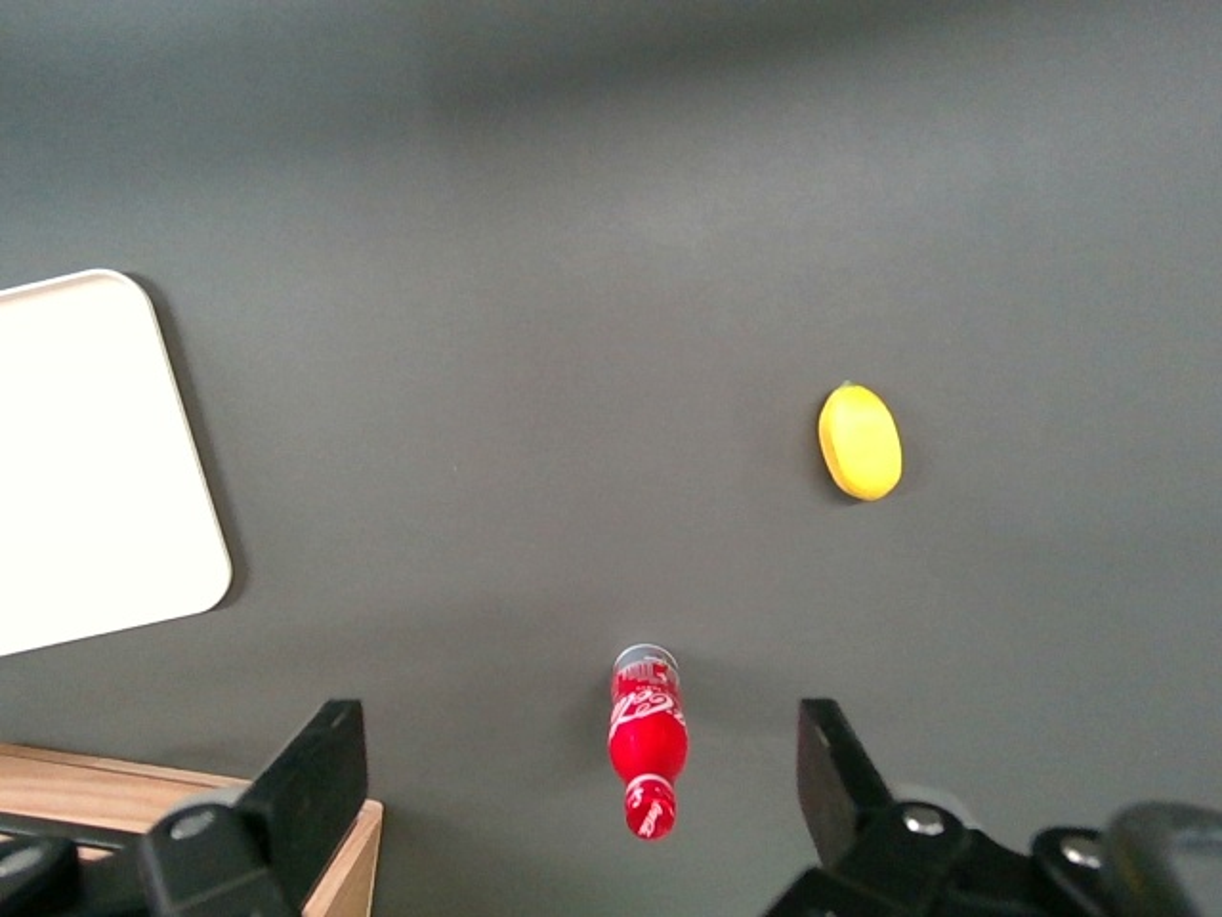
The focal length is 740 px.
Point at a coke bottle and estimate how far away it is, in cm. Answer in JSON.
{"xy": [648, 742], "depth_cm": 45.5}
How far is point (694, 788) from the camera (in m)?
0.592
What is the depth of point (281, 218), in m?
0.542
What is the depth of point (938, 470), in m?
0.565
